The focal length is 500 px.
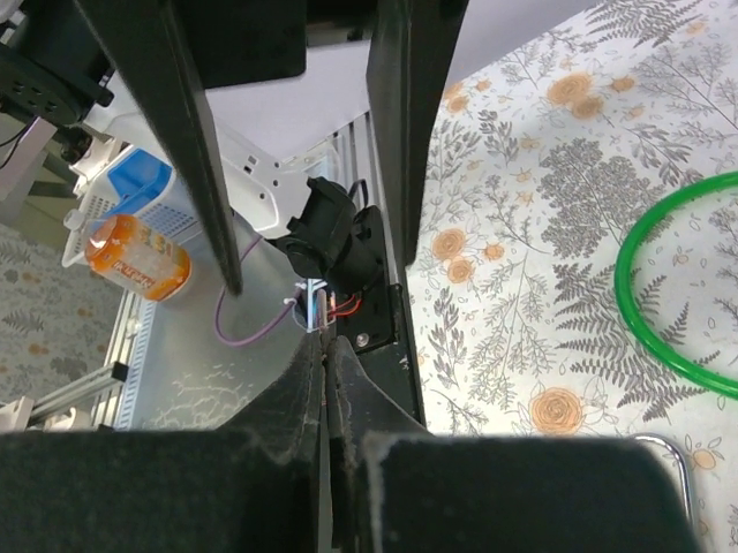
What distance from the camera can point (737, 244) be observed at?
40.3cm

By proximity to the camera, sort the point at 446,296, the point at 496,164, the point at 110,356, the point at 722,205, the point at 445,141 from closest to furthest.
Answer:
1. the point at 722,205
2. the point at 446,296
3. the point at 496,164
4. the point at 445,141
5. the point at 110,356

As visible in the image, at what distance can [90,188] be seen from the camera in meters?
1.058

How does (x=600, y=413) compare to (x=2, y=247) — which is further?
(x=2, y=247)

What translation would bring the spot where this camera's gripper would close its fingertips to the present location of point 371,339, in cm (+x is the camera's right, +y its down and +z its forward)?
(1.5, 4.8, 39.4)

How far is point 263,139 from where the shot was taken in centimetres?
80.3

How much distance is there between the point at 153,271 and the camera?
0.772m

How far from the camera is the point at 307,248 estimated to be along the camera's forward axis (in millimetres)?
498

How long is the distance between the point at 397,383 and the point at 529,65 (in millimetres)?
423

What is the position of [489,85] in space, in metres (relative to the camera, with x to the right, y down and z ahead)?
(0.152, -0.244, 0.651)

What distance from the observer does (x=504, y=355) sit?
1.506ft

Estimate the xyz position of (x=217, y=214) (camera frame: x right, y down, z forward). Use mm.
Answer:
(-45, -18, 145)

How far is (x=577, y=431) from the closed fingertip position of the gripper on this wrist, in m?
0.319

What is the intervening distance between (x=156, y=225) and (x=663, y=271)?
769 millimetres

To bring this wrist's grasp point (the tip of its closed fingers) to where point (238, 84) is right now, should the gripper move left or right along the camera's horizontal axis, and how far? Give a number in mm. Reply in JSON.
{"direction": "left", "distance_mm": 35}

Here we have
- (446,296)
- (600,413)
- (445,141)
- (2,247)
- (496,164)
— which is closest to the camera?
(600,413)

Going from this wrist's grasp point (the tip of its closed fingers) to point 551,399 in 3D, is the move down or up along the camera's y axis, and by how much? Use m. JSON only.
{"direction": "down", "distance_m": 0.080}

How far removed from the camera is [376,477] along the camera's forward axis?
36 millimetres

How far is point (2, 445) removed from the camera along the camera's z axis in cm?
3.2

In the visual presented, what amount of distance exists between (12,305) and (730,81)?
7.595ft

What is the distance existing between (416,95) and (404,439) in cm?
12.1

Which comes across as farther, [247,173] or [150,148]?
[247,173]

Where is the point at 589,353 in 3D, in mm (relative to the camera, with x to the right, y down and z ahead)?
(179, 63, 421)

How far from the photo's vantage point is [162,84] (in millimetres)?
124

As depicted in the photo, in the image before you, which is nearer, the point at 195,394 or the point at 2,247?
the point at 195,394

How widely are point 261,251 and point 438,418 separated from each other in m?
0.403

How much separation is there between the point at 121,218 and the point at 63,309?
167.2 cm
